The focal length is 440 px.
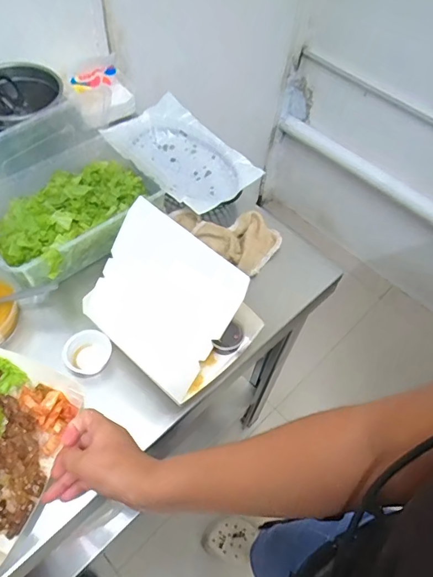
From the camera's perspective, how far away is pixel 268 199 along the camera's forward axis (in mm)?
1669

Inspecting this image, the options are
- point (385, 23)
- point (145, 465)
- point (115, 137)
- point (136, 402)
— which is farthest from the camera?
point (385, 23)

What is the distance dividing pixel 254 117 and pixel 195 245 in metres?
1.062

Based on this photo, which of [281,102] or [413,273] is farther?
[413,273]

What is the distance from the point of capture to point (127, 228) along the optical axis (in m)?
0.478

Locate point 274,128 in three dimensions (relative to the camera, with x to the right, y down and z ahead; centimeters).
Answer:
(18.5, -51.0, 139.0)

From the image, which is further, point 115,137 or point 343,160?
point 343,160

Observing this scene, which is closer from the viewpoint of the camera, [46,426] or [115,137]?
[46,426]

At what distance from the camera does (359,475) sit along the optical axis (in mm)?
333

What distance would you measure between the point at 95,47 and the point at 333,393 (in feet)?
4.526

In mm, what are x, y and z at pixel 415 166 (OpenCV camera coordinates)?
(523, -322, 1151)

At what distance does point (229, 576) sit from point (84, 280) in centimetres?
88.4

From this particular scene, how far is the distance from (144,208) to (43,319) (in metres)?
0.254

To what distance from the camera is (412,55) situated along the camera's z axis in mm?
854

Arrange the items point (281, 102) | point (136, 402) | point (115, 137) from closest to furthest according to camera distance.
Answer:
point (136, 402), point (115, 137), point (281, 102)

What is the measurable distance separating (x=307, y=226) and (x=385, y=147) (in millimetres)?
497

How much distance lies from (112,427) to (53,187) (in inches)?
14.43

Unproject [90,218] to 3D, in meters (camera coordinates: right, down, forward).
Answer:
(-0.173, -0.097, 0.599)

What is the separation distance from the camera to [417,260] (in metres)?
1.409

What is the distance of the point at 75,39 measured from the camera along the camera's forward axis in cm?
81.7

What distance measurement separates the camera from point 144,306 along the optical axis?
494mm

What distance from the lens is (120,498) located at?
38.0 cm

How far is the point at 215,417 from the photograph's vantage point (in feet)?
4.256
